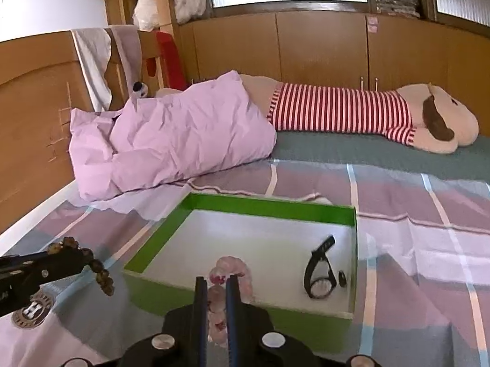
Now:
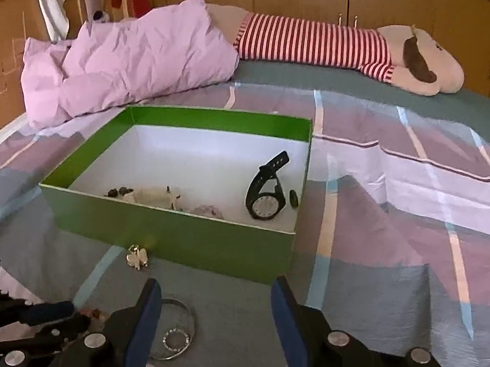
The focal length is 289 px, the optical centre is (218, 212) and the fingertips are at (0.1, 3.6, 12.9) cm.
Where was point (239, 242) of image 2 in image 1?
[307, 325]
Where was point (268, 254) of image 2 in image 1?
[331, 333]
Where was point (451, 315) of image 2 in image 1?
[471, 361]
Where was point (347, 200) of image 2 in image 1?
[385, 276]
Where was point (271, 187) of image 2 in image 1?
[325, 272]
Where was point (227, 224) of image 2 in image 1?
[299, 312]
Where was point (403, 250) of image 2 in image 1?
[431, 313]
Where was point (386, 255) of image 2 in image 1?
[417, 319]
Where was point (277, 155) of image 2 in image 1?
[325, 239]
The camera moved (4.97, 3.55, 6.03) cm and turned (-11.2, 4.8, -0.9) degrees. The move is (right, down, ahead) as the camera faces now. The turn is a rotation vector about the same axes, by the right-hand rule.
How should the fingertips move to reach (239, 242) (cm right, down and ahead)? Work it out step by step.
In image 1: (307, 325)
Lens distortion: too large to triangulate
Estimated depth ≈ 22.6 cm
Right of the camera = (x − centre x) × depth / focal length = (239 − 218) × 22.6 / 289 = 1.6 cm
Down from the camera = (y − centre y) × depth / focal length = (242 − 212) × 22.6 / 289 = 2.3 cm
Offset = (right, down, depth) − fingertips = (1.6, 2.3, 22.6) − (0.1, 3.6, 12.9) = (1.5, -1.3, 9.7) cm
Between the fingers? no
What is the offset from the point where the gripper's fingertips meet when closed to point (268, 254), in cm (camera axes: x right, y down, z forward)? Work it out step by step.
In image 1: (331, 333)
Lens distortion: too large to triangulate
Estimated depth ≈ 22.6 cm
Right of the camera = (x − centre x) × depth / focal length = (268 − 218) × 22.6 / 289 = 3.9 cm
Down from the camera = (y − centre y) × depth / focal length = (254 − 212) × 22.6 / 289 = 3.3 cm
Offset = (right, down, depth) − fingertips = (3.9, 3.3, 22.6) − (0.1, 3.6, 12.9) = (3.8, -0.3, 9.7) cm
Between the fingers? no
